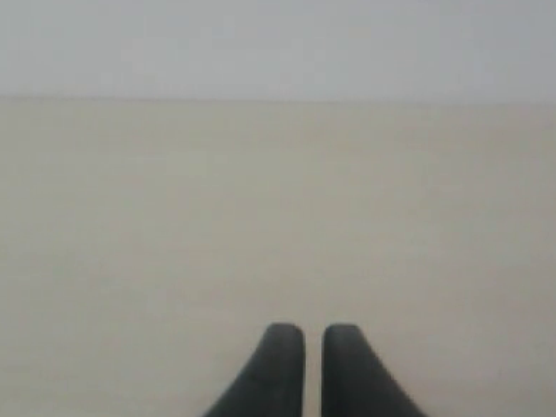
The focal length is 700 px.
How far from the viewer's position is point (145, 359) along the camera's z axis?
404 mm

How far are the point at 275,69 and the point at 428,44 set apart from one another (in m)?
0.15

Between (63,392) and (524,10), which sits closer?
(63,392)

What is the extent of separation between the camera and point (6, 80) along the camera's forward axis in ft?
2.45

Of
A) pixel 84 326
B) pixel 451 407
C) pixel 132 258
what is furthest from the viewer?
pixel 132 258

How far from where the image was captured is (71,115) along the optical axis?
0.72 meters

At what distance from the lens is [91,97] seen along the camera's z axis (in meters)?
0.74

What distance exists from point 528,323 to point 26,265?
333 mm

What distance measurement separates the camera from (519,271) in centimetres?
44.6

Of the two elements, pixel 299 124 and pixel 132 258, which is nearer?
pixel 132 258

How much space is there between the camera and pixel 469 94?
0.68 m

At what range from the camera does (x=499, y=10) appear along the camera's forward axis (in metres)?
0.63

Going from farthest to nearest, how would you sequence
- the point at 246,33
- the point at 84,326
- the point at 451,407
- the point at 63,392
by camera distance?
1. the point at 246,33
2. the point at 84,326
3. the point at 63,392
4. the point at 451,407

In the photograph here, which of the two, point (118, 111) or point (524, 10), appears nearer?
point (524, 10)

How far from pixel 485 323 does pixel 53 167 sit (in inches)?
15.56

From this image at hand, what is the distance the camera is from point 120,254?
0.50m

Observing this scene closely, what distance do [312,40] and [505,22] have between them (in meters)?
0.18

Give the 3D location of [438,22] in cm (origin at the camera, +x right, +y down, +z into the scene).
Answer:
(14.8, -17.2, 64.0)

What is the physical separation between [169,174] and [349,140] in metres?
0.16

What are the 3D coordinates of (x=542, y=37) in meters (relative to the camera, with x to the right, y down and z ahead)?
(0.243, -0.157, 0.633)

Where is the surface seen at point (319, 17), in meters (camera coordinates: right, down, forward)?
(0.039, -0.179, 0.656)

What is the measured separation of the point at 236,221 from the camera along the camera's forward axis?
524mm

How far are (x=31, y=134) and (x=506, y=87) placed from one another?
17.92 inches
